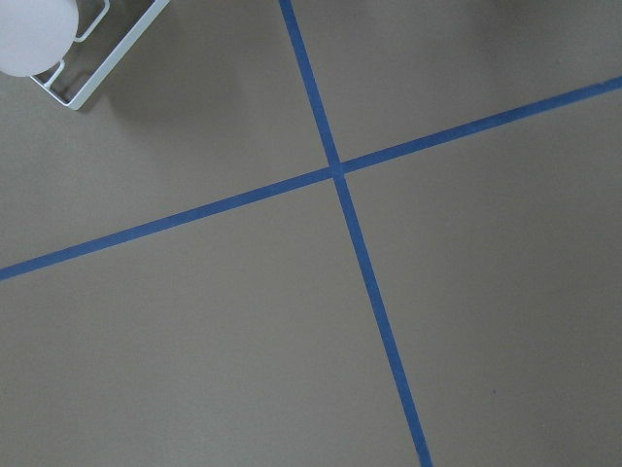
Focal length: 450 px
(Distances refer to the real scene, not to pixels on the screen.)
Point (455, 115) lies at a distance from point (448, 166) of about 0.044 m.
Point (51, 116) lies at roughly 0.399 m from the camera.
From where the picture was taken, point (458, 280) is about 0.383 m away.
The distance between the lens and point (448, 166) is 0.383 m.
